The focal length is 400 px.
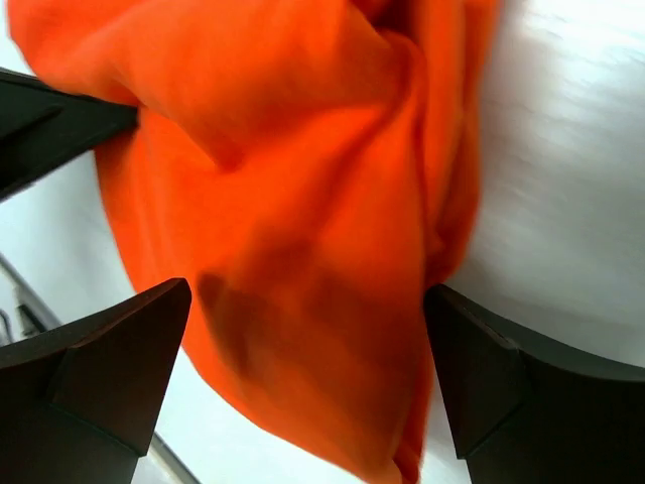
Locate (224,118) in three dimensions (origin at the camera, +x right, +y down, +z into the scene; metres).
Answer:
(-0.036, -0.047, 0.142)

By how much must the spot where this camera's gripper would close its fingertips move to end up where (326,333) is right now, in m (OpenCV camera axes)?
(0.008, 0.016, 0.002)

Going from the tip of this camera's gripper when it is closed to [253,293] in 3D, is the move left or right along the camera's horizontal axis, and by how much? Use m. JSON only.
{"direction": "left", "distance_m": 0.023}

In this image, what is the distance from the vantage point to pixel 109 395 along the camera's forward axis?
0.096 meters

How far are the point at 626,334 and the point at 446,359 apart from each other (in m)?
0.051

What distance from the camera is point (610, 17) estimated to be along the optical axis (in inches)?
3.69

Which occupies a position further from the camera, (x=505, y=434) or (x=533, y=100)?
(x=533, y=100)

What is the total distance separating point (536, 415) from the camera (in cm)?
7.4

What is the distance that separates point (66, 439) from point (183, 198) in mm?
117

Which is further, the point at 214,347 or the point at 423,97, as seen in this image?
the point at 214,347

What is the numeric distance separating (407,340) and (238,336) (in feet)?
0.254

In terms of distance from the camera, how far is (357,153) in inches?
5.06

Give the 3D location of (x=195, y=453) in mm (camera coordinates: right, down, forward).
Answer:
(-115, 184, 351)

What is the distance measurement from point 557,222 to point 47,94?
0.817 feet

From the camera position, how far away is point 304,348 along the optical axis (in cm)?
15.7

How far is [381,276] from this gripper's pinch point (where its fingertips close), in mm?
32

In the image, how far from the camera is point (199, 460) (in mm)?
351

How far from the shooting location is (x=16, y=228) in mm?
468

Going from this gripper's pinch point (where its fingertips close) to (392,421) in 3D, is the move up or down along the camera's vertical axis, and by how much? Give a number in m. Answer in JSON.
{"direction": "down", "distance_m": 0.047}

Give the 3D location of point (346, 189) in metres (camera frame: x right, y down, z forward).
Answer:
(0.008, -0.020, 0.135)

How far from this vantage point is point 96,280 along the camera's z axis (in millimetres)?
361

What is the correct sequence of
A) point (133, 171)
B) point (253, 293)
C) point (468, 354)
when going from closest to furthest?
point (468, 354), point (253, 293), point (133, 171)

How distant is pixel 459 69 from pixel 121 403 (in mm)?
128

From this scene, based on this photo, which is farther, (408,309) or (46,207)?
(46,207)

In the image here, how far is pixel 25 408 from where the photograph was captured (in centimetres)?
6.9

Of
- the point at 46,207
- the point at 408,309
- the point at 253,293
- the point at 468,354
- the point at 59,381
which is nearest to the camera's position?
the point at 59,381

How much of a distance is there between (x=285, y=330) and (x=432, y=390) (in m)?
0.066
